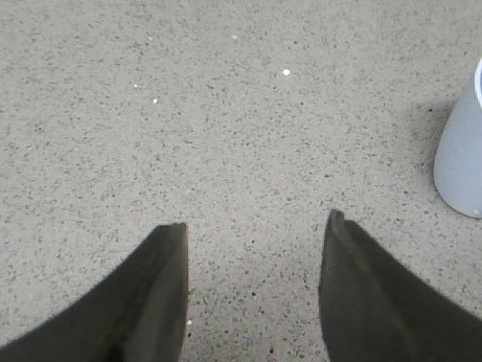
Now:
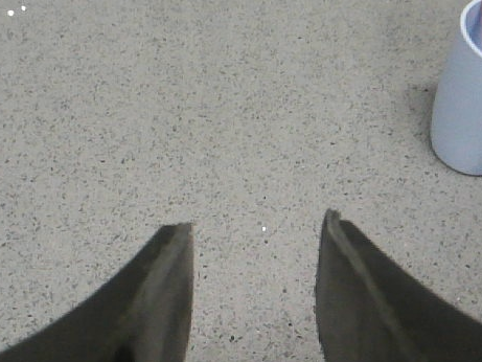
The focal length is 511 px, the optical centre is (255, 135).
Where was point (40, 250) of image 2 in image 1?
[16, 306]
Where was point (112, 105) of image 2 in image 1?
[90, 128]
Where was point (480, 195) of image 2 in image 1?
[481, 239]
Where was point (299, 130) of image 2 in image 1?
[292, 159]
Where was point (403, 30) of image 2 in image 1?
[409, 33]
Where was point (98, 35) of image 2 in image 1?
[74, 38]
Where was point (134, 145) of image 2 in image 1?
[114, 179]
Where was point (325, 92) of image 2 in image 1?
[321, 112]
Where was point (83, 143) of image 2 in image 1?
[59, 176]
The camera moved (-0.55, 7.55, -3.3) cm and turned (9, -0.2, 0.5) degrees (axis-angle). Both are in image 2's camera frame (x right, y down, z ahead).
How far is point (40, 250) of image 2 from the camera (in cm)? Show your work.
In image 1: (16, 306)
Lens distortion: small
With the camera's turn undone = (16, 306) rotated by (-9, 0.2, -0.5) degrees = (4, 403)
Disparity in y = 403 − 250 = 153 px
Pixels from centre = 403 − 135 = 268 px
Depth = (focal length × move down − pixels from centre × move ahead) ÷ disparity = (511 × 7.55 − 268 × (-3.3)) ÷ 153 = (3858.05 − (-884.4)) ÷ 153 = 4742.45 ÷ 153 = 31.0 cm
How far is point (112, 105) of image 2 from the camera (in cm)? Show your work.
In image 1: (90, 128)
Lens distortion: small
With the camera's turn undone = (90, 128) rotated by (-9, 0.2, -0.5) degrees = (91, 210)
Disparity in y = 210 − 105 = 105 px
Pixels from centre = 210 − 135 = 75 px
Depth = (focal length × move down − pixels from centre × move ahead) ÷ disparity = (511 × 7.55 − 75 × (-3.3)) ÷ 105 = (3858.05 − (-247.5)) ÷ 105 = 4105.55 ÷ 105 = 39.1 cm
